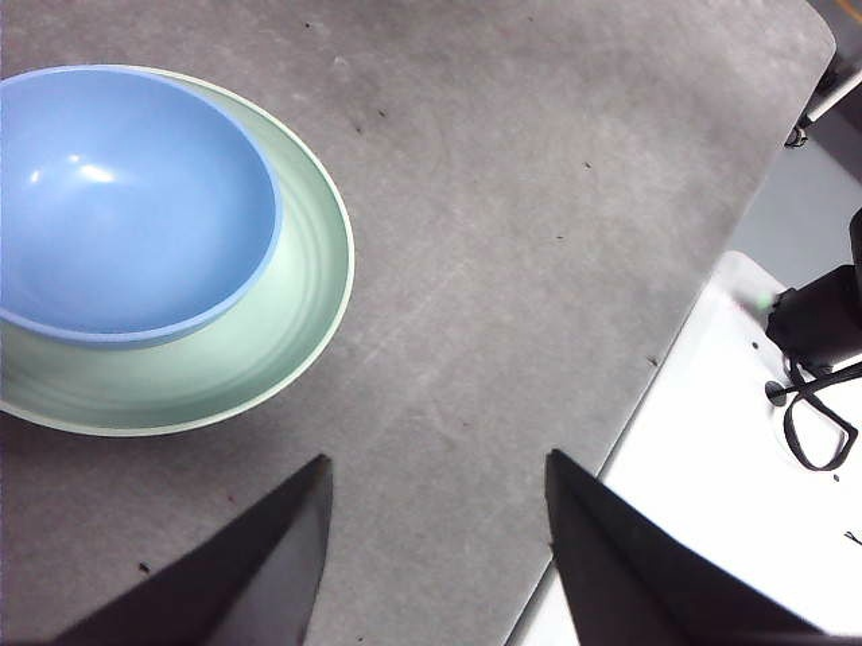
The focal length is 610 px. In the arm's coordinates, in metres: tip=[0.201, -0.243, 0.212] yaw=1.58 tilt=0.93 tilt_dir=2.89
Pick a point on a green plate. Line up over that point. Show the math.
Green plate: pixel (183, 384)
Going straight down, the gripper lands at: (308, 588)
Error right in the picture ~ -0.068 m
Error up in the picture ~ 0.078 m
Picture right, in the arm's axes = (cos(yaw), sin(yaw)) = (cos(1.58), sin(1.58)) = (-0.009, 1.000)
Picture up, in the arm's axes = (-sin(yaw), cos(yaw)) = (-1.000, -0.009)
Move = error right * picture right + error up * picture up = -0.068 * (-0.009, 1.000) + 0.078 * (-1.000, -0.009) = (-0.077, -0.069) m
Target = tip + move = (0.201, -0.243) + (-0.077, -0.069) = (0.124, -0.312) m
Length of the move = sqrt((-0.077)**2 + (-0.069)**2) = 0.103 m
Already lined up (within 0.02 m)? 0.103 >= 0.02, so no
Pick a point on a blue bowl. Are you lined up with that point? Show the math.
Blue bowl: pixel (142, 202)
Going straight down, the gripper lands at: (308, 588)
Error right in the picture ~ -0.102 m
Error up in the picture ~ 0.160 m
Picture right, in the arm's axes = (cos(yaw), sin(yaw)) = (cos(1.58), sin(1.58)) = (-0.009, 1.000)
Picture up, in the arm's axes = (-sin(yaw), cos(yaw)) = (-1.000, -0.009)
Move = error right * picture right + error up * picture up = -0.102 * (-0.009, 1.000) + 0.160 * (-1.000, -0.009) = (-0.159, -0.103) m
Target = tip + move = (0.201, -0.243) + (-0.159, -0.103) = (0.042, -0.346) m
Length of the move = sqrt((-0.159)**2 + (-0.103)**2) = 0.189 m
Lined up (within 0.02 m)? 0.189 >= 0.02, so no
